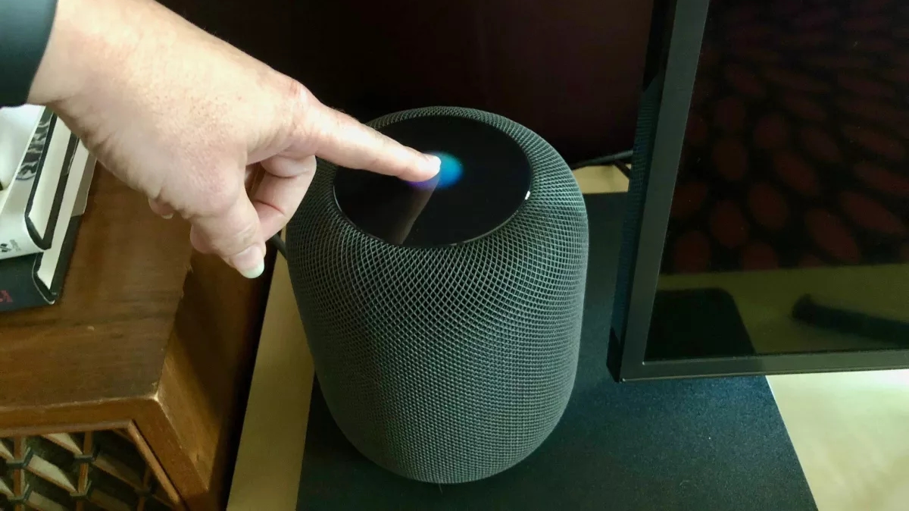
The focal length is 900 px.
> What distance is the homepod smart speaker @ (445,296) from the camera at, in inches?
About 15.4 inches
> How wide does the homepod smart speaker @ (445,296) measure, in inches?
About 5.3 inches
